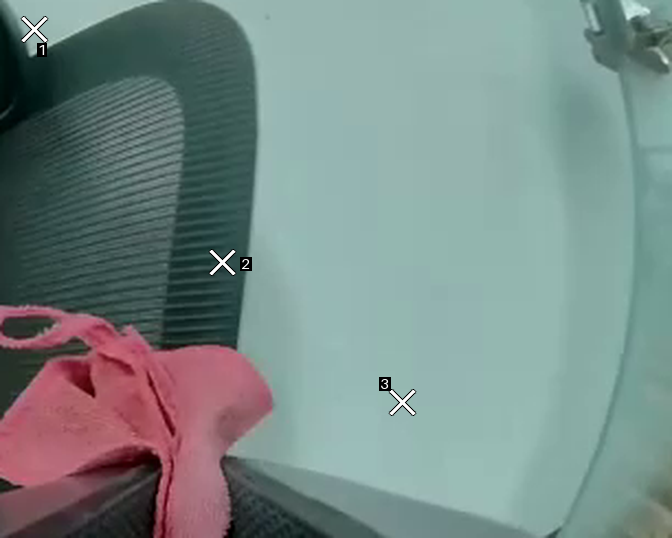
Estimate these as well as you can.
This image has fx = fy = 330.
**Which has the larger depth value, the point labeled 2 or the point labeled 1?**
The point labeled 1

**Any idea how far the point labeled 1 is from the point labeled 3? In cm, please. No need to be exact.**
About 44 cm

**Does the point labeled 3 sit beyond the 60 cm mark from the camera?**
No

